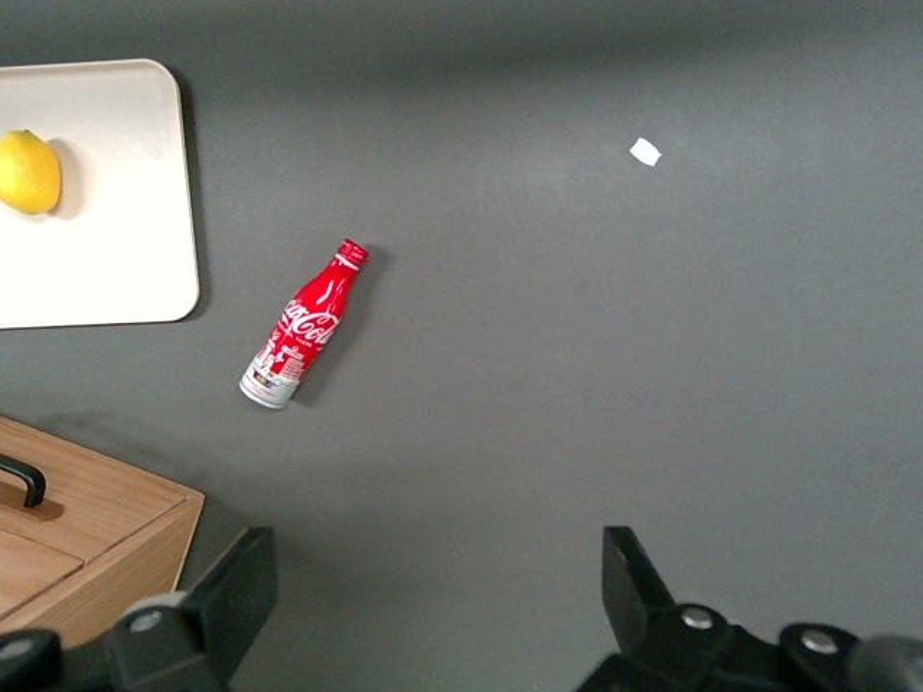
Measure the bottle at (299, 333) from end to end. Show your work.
Actual size ≈ 19.0 cm
Opposite edges: (255, 401), (358, 245)
Size in the image = √((358 − 255)² + (401 − 245)²) = 187 px
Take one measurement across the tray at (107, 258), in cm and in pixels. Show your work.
Actual size ≈ 27.2 cm
Opposite edges: (89, 62), (100, 323)
Size in the image = √((100 − 89)² + (323 − 62)²) = 261 px
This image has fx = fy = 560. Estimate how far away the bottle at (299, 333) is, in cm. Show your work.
Distance = focal length × actual size / size in the image = 560 × 19.0 / 187 = 56.9 cm
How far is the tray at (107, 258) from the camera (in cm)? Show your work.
Distance = focal length × actual size / size in the image = 560 × 27.2 / 261 = 58.4 cm
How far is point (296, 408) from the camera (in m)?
0.606
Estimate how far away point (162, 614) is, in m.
0.099
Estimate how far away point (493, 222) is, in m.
0.578
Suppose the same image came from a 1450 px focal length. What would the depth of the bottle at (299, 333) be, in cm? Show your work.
Distance = focal length × actual size / size in the image = 1450 × 19.0 / 187 = 147.3 cm
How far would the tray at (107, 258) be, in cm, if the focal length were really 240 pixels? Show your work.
Distance = focal length × actual size / size in the image = 240 × 27.2 / 261 = 25.0 cm
